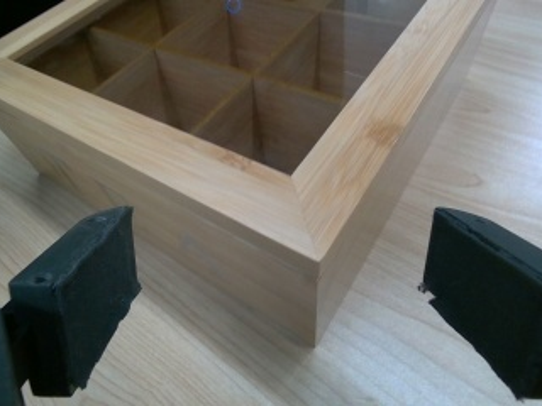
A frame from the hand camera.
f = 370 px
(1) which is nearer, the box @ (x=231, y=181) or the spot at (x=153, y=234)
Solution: The box @ (x=231, y=181) is the nearer one.
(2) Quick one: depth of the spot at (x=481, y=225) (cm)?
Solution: It's roughly 8 cm from the lens.
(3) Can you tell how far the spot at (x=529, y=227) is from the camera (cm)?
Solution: Depth: 20 cm.
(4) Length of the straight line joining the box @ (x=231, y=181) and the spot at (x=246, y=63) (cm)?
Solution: Around 17 cm, point to point.
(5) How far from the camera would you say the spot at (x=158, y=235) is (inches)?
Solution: Close to 7 in.
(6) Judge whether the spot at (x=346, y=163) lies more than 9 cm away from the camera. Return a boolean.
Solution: True
